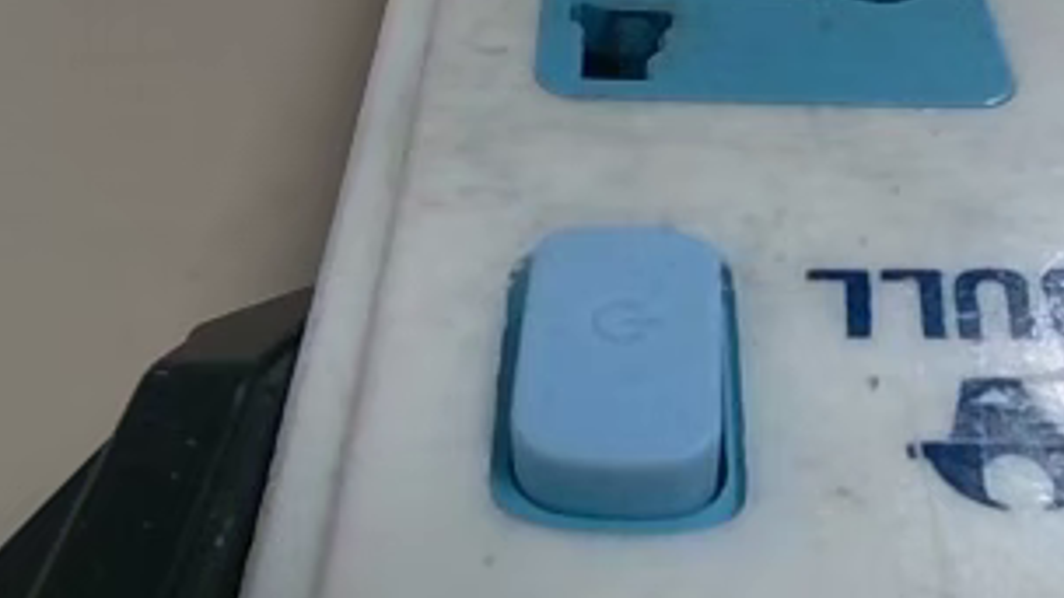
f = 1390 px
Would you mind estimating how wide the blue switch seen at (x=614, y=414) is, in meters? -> 0.012 meters.
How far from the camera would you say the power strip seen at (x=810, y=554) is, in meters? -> 0.067 meters.
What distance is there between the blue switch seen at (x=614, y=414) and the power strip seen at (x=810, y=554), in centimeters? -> 1.2 centimeters.
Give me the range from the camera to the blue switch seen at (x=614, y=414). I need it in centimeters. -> 6.9 centimeters.
